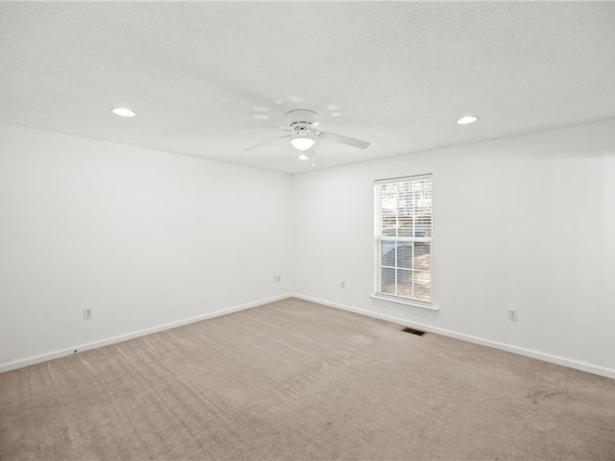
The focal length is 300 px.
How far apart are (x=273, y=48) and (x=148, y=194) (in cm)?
303

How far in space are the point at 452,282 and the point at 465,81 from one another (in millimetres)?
2574

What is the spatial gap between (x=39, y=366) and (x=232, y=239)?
105 inches

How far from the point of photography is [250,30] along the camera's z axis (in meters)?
1.54

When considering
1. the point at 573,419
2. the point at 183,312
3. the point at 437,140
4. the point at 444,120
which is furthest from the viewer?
the point at 183,312

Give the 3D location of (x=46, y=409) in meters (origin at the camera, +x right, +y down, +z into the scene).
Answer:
(-2.03, 1.39, 2.37)

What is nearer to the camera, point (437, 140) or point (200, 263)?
point (437, 140)

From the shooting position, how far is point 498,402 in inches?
93.8

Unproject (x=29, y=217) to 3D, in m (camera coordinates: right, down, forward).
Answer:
(-2.84, -0.13, 3.13)

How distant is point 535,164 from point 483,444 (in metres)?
2.77

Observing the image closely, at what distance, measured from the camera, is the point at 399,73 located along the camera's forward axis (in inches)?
77.2

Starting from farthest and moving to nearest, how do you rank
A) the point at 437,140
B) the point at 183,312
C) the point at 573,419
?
the point at 183,312
the point at 437,140
the point at 573,419

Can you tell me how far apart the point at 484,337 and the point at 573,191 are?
1852 millimetres

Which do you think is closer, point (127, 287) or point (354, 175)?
point (127, 287)

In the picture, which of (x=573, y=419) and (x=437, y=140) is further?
(x=437, y=140)

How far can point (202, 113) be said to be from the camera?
2.69 m

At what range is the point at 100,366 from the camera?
3089mm

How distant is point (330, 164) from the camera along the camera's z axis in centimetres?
495

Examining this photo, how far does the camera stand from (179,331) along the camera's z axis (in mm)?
4069

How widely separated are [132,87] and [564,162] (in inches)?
156

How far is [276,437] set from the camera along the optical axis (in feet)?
6.69

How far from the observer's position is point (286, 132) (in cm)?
322

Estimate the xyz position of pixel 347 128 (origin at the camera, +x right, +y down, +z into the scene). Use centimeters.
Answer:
(41, -104, 307)
